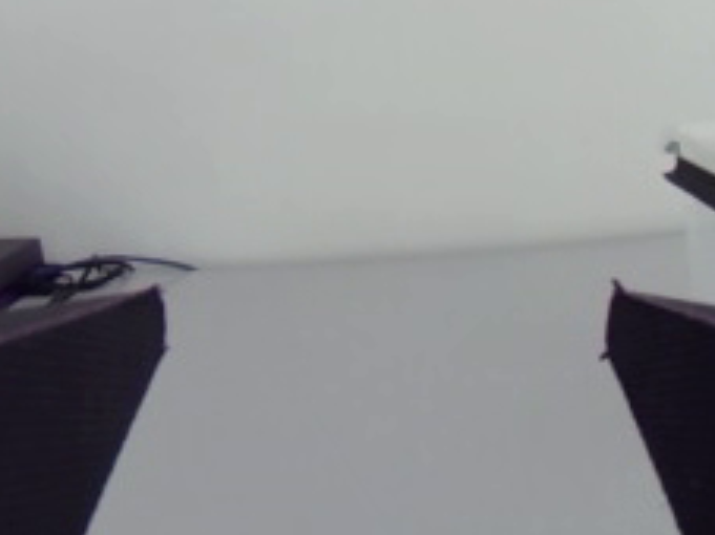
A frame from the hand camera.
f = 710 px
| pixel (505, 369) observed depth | 0.535 m |
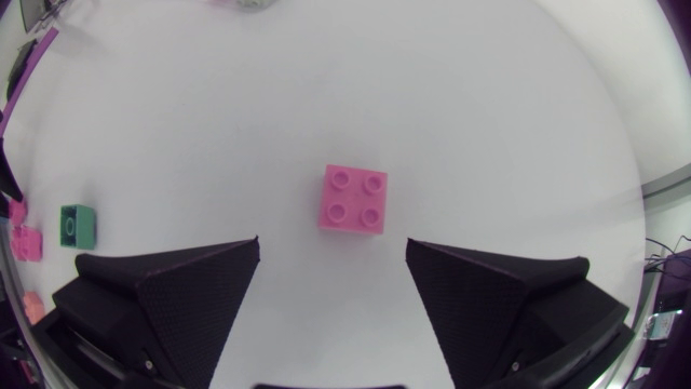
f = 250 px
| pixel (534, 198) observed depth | 0.148 m |
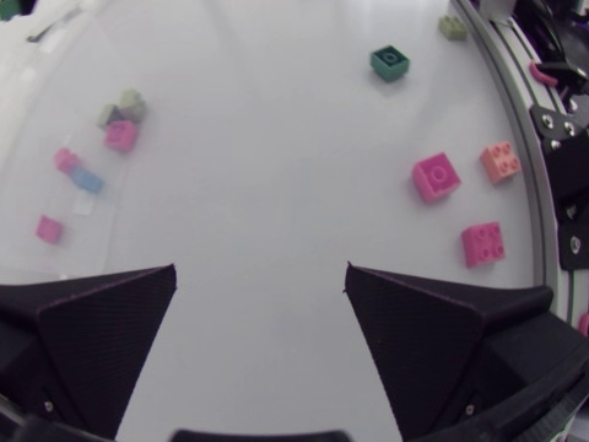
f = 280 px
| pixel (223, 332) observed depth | 0.213 m |
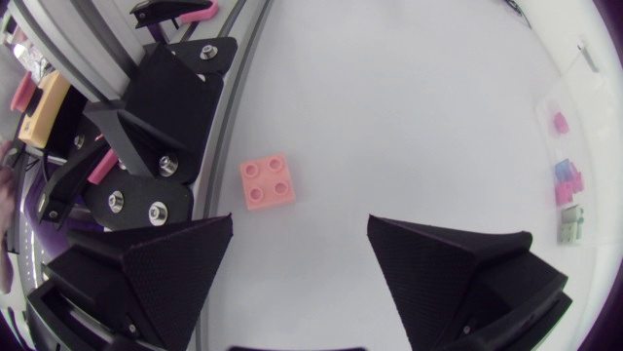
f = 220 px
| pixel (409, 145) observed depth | 0.171 m |
